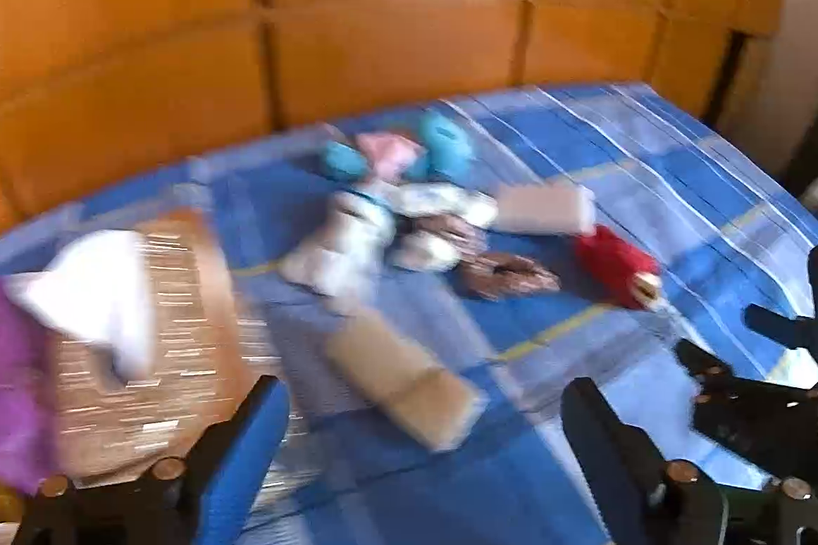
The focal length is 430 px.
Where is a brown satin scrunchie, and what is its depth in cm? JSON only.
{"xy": [492, 275], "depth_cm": 34.4}
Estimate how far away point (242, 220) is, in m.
0.388
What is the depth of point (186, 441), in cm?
14.7
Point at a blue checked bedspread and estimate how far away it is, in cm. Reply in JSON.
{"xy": [401, 536], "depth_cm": 21.2}
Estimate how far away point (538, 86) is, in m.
0.656
